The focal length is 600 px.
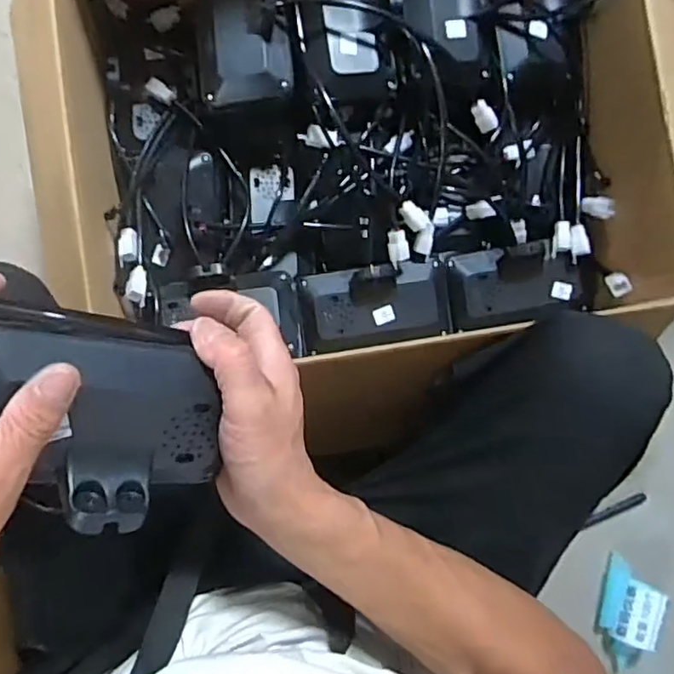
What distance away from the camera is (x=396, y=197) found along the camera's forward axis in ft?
1.995

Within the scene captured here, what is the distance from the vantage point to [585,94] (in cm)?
65.6

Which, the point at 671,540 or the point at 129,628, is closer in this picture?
the point at 129,628

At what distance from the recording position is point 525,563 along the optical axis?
0.514 meters

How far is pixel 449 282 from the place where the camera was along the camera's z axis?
657 mm

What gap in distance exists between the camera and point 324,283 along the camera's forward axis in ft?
2.067

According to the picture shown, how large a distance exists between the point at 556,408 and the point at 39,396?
0.384 m

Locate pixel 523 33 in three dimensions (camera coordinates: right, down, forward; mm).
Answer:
(195, -318, 642)

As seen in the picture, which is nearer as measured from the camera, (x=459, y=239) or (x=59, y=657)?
(x=59, y=657)

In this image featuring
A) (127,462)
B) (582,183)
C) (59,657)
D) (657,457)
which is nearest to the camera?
(127,462)

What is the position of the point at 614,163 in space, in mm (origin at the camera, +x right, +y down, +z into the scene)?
(279, -174, 619)

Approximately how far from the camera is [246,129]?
30.07 inches

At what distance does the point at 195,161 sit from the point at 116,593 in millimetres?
429

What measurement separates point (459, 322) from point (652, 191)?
8.65 inches

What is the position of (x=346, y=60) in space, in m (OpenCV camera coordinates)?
(0.009, -0.272, 0.595)

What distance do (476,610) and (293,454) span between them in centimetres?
16.3

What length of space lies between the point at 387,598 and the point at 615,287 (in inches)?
16.23

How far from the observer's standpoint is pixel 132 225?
600mm

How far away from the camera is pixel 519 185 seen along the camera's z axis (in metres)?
0.654

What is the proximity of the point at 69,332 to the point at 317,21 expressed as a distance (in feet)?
1.462

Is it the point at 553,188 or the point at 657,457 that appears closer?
the point at 553,188

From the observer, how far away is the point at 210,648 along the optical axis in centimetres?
42.7

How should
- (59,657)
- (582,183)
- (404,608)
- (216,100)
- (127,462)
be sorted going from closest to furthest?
(127,462) → (404,608) → (59,657) → (216,100) → (582,183)
